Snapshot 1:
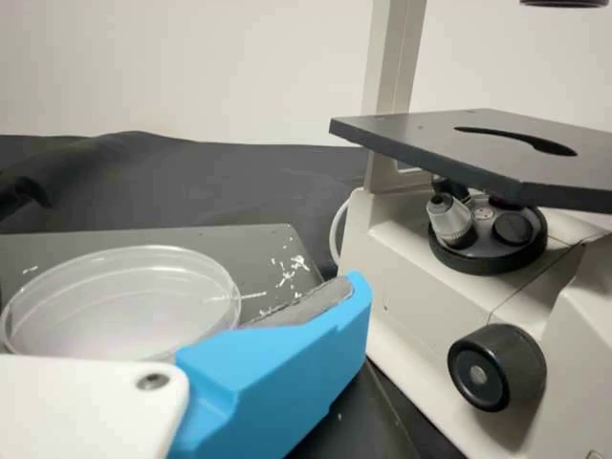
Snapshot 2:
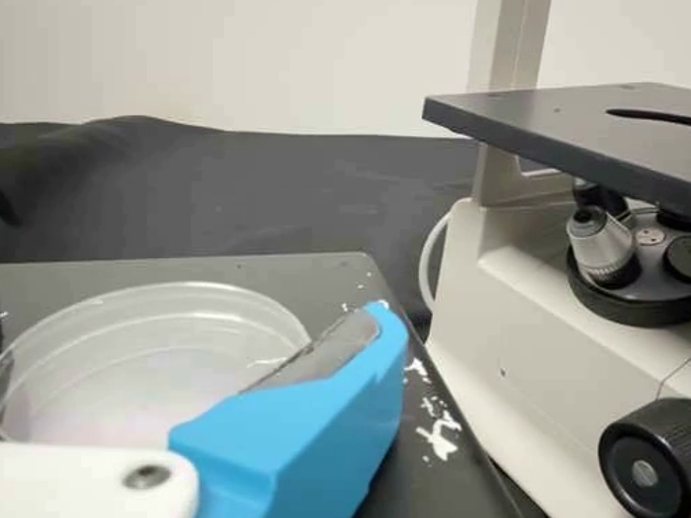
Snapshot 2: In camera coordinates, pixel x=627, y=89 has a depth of 34.9 centimeters.
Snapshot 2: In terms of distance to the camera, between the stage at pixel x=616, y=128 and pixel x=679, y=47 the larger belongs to pixel x=679, y=47.
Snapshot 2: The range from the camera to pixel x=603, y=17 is 90.6 centimeters.
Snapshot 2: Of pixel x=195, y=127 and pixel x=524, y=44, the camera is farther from pixel x=195, y=127.
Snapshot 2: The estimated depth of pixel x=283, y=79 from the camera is 100.1 centimeters.
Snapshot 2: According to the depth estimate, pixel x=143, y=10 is 96.4 centimeters from the camera.
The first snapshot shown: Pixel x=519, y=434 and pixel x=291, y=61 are 88.6 centimeters apart.
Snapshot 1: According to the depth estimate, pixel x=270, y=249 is 25.3 centimeters from the camera.
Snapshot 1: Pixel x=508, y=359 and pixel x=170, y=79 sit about 95.6 centimeters from each other.
